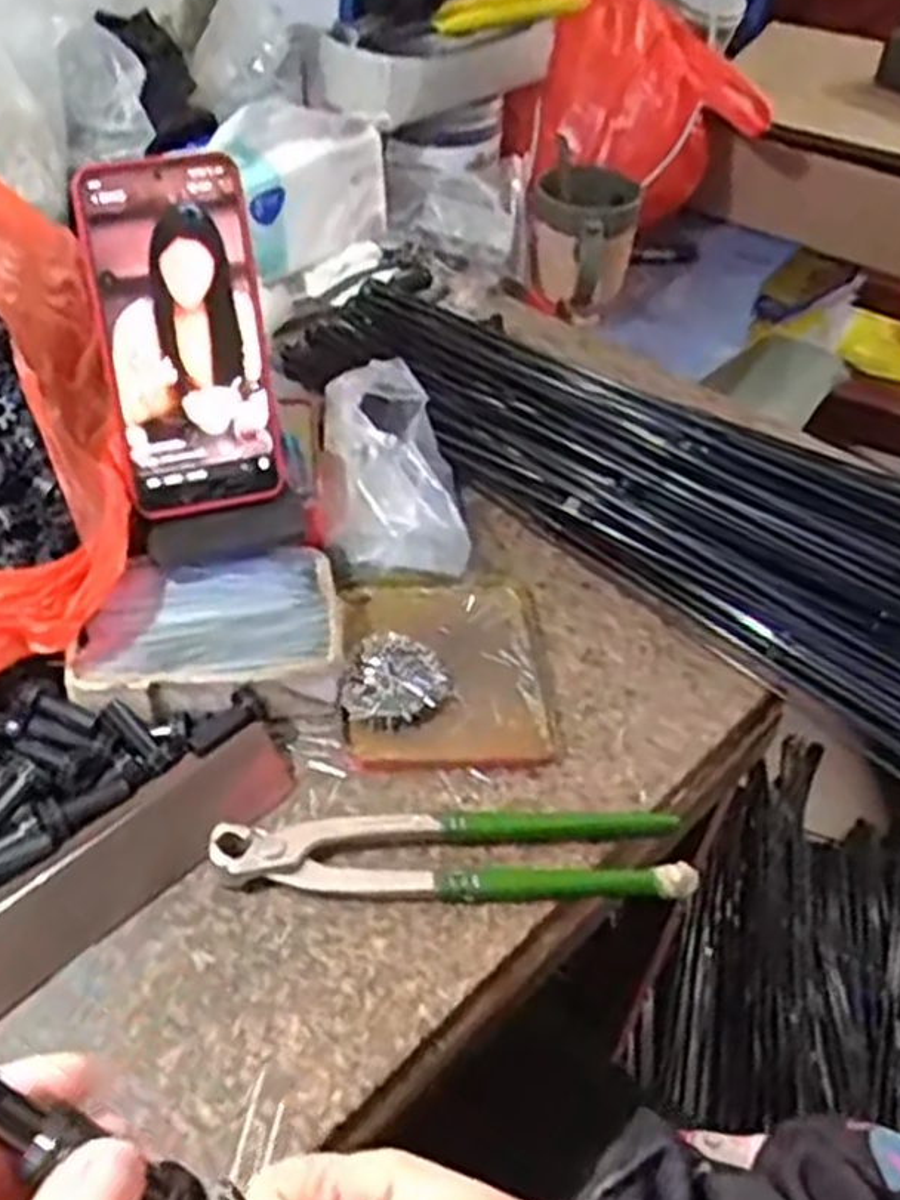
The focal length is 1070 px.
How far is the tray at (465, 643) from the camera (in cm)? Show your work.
Opposite edges: (347, 735), (558, 737)
Physical span across the line of sight ≈ 10.5 cm
Span in the image = √((558 - 347)² + (737 - 735)²) = 211 px
Depth = focal length × physical span / span in the image = 1070 × 10.5 / 211 = 53.2 cm
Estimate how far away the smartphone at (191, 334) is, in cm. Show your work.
Opposite edges: (151, 157), (210, 511)
Physical span across the line of sight ≈ 17.2 cm
Span in the image = √((210 - 151)² + (511 - 157)²) = 359 px
Depth = focal length × physical span / span in the image = 1070 × 17.2 / 359 = 51.3 cm
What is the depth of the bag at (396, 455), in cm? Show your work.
Opposite edges: (392, 359), (400, 574)
Physical span across the line of sight ≈ 12.0 cm
Span in the image = √((400 - 392)² + (574 - 359)²) = 215 px
Depth = focal length × physical span / span in the image = 1070 × 12.0 / 215 = 59.7 cm
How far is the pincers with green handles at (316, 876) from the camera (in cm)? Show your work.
Opposite edges: (210, 861), (690, 864)
Physical span across the line of sight ≈ 20.4 cm
Span in the image = √((690 - 210)² + (864 - 861)²) = 480 px
Depth = focal length × physical span / span in the image = 1070 × 20.4 / 480 = 45.5 cm
